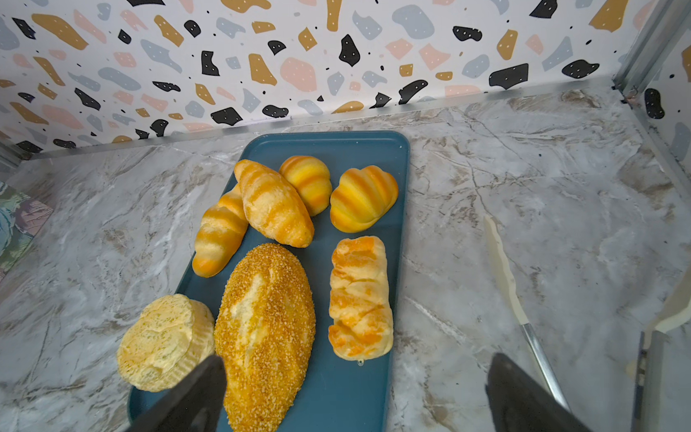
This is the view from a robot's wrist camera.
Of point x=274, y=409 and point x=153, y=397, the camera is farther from point x=153, y=397.
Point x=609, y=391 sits two hundred twenty-two millimetres from the camera.
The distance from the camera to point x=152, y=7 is three hundred ninety-six millimetres.
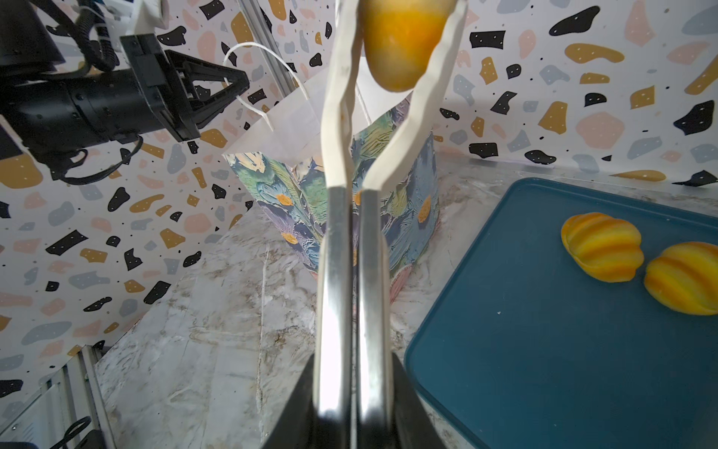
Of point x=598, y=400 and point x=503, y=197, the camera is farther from point x=503, y=197.
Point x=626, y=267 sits two hundred ninety millimetres from the camera.
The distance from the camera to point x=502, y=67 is four hundred twenty-one millimetres.
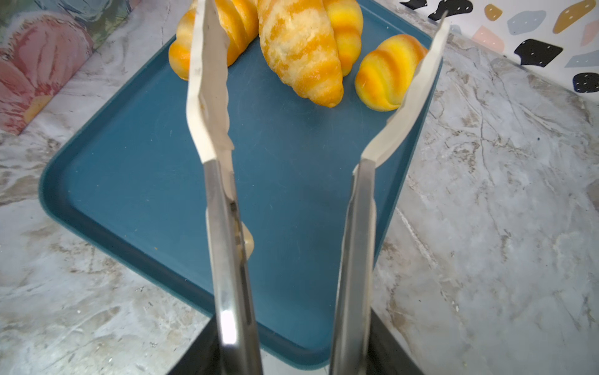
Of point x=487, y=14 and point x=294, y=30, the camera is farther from point x=487, y=14.
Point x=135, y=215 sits one hundred seventy-two millimetres from the camera.
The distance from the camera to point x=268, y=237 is one hundred eighty-three millimetres.
